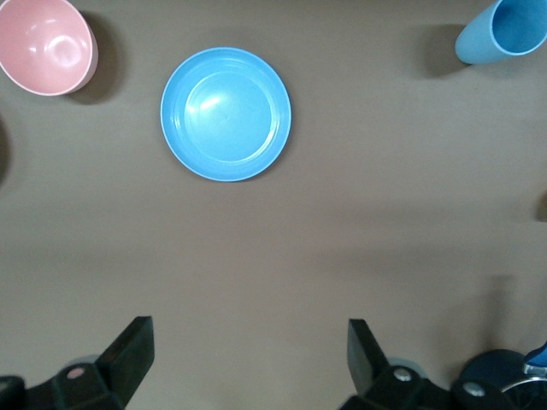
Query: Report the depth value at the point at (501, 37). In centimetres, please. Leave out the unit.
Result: 47.2
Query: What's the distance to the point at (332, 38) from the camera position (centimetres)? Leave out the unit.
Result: 50.2
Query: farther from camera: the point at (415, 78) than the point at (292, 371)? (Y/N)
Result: N.
